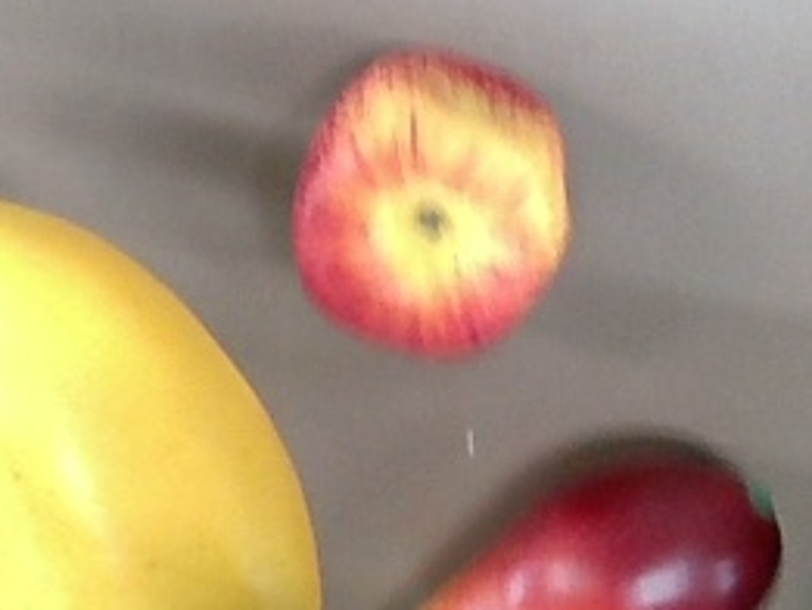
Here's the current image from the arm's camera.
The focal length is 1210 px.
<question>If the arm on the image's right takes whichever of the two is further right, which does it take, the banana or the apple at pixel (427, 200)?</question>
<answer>The apple</answer>
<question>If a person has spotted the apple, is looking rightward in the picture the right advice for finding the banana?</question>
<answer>No</answer>
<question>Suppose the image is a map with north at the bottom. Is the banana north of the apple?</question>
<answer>Yes</answer>
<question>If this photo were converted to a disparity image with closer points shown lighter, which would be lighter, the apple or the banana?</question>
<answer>The banana</answer>
